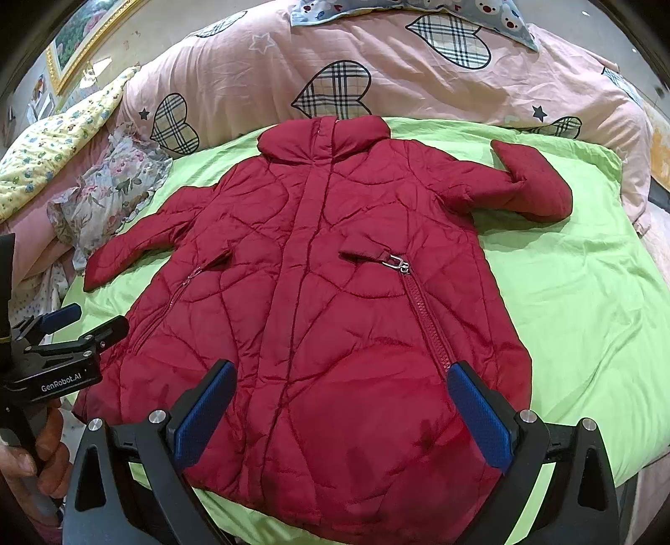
**What distance separates point (274,435) from the camera? Roughly is fine.**
about 7 in

**From where this photo was taken, how far away is point (165,150)? Roughly is fine.**
about 23 in

**So how far away from us is point (143,255) in this picture? Roughly is fine.**
about 16 in

**Tell me: point (293,188) or point (521,173), which is nearer the camera?**
point (521,173)

**What's the distance from my viewpoint to point (335,303)? Roughly is fine.**
about 10 in

